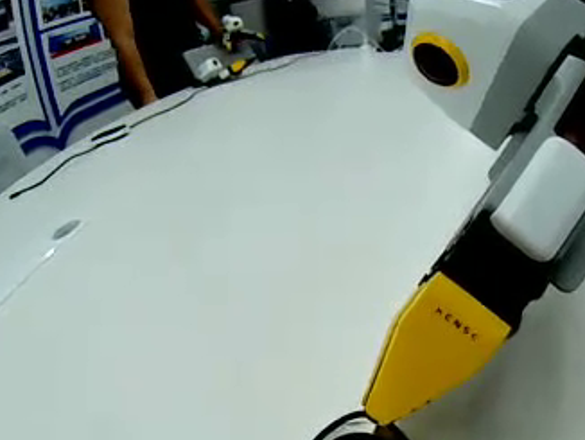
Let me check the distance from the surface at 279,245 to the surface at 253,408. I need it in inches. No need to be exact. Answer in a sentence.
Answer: The distance separating the surface at 279,245 and the surface at 253,408 is roughly 5 inches.
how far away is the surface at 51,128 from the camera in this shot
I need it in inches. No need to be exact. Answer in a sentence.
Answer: The distance from the camera to the surface at 51,128 is 73 inches.
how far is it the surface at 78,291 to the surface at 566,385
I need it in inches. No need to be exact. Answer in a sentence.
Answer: The estimated distance from the surface at 566,385 to the surface at 78,291 is 13 inches.
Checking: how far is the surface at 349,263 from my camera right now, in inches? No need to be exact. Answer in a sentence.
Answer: Along the camera's viewing axis, the surface at 349,263 is 10 inches out.
